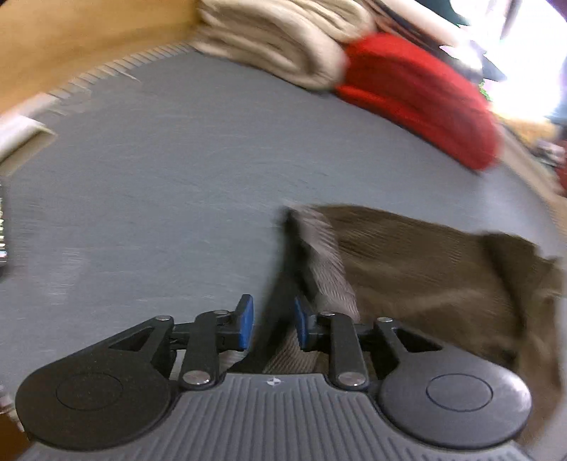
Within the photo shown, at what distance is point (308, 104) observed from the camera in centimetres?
62.6

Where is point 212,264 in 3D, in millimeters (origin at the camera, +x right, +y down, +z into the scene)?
(-69, 28, 281)

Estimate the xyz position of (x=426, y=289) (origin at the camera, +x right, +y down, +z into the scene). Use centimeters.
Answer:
(19.2, 6.5, 29.7)

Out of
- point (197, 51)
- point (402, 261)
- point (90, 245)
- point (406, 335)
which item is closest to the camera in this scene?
point (406, 335)

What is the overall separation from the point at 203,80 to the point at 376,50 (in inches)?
19.44

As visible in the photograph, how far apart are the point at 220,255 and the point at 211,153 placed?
0.199m

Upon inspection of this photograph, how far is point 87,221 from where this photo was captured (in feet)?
0.898

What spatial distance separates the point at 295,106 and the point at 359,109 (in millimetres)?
237

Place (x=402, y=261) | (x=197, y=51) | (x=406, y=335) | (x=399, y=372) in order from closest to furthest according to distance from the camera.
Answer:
(x=399, y=372) → (x=406, y=335) → (x=402, y=261) → (x=197, y=51)

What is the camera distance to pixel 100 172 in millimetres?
328

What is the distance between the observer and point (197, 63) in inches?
27.50

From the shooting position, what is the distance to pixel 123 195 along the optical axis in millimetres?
313

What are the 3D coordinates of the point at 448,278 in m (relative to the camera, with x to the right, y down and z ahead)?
(0.247, 0.057, 0.321)

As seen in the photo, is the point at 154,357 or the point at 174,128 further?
the point at 174,128

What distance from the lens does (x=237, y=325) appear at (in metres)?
0.103

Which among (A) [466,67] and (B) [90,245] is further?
(A) [466,67]

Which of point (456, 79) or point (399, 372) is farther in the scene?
point (456, 79)

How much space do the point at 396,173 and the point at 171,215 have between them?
44.1cm

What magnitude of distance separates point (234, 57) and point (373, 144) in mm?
586

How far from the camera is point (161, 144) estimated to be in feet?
1.294

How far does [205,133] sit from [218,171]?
4.53 inches

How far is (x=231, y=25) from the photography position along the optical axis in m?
0.658

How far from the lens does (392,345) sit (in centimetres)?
7.7
